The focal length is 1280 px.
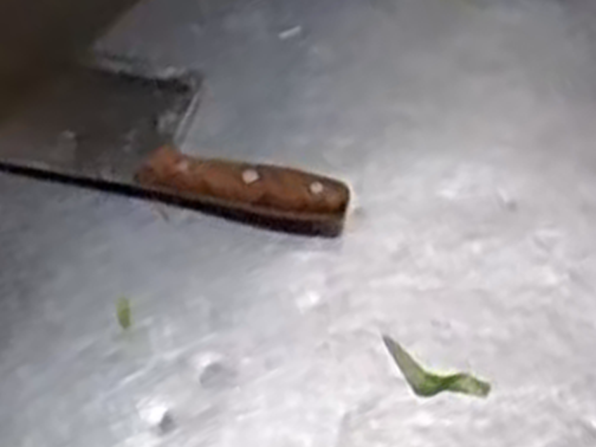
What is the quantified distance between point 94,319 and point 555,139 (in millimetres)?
290

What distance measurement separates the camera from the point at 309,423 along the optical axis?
660 mm

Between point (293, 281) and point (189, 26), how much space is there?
0.629 ft

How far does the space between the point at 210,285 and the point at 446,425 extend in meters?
0.148

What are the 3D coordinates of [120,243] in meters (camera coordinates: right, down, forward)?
(-0.098, 0.011, 0.713)

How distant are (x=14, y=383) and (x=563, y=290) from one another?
0.296 m

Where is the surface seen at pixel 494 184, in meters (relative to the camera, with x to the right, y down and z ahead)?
(0.115, -0.023, 0.747)

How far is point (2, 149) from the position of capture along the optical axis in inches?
29.50

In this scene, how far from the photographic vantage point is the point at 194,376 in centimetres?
67.4

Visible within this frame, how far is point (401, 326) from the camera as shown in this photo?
0.692m

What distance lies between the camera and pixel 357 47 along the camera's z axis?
2.642 ft

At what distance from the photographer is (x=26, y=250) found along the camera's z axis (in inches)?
28.08

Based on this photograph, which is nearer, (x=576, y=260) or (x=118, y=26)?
(x=576, y=260)

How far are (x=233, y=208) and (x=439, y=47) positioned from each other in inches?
7.24

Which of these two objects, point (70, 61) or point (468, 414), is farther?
point (70, 61)

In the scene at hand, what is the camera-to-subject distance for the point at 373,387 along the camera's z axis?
2.210ft

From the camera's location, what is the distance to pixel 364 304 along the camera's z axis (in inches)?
27.66

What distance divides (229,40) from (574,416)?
315 mm

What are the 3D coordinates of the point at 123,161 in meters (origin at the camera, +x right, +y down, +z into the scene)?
(-0.099, -0.035, 0.732)

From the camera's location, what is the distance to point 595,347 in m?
0.677
